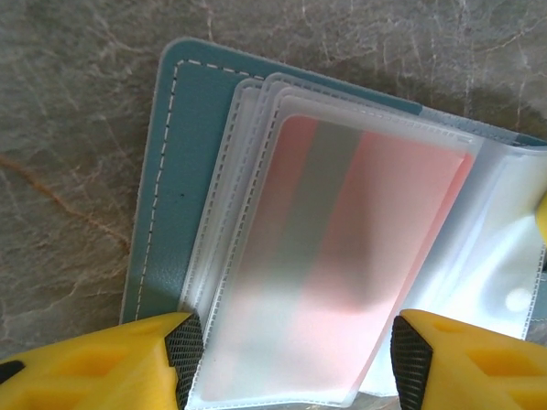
Which half of a non-mirrored copy of this photo contains the red card at (385,247), right or left?
right
Is the red card at (385,247) lost if only the right half of the frame is kept?
no
